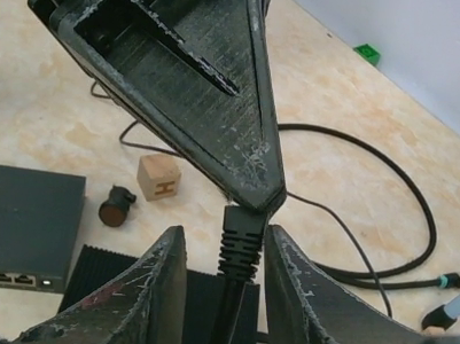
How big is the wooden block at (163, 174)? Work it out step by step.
Real size ≈ 3.9 cm
Edges: (138, 180), (180, 171)
Apparent size = sqrt((180 - 138)^2 + (180 - 171)^2) = 43 px
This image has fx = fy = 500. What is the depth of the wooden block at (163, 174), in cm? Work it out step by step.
Depth = focal length * real size / apparent size = 500 * 3.9 / 43 = 45.3 cm
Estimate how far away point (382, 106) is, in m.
0.676
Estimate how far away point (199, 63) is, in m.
0.154
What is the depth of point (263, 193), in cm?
14.5
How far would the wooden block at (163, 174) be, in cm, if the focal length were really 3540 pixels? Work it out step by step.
Depth = focal length * real size / apparent size = 3540 * 3.9 / 43 = 321.1 cm
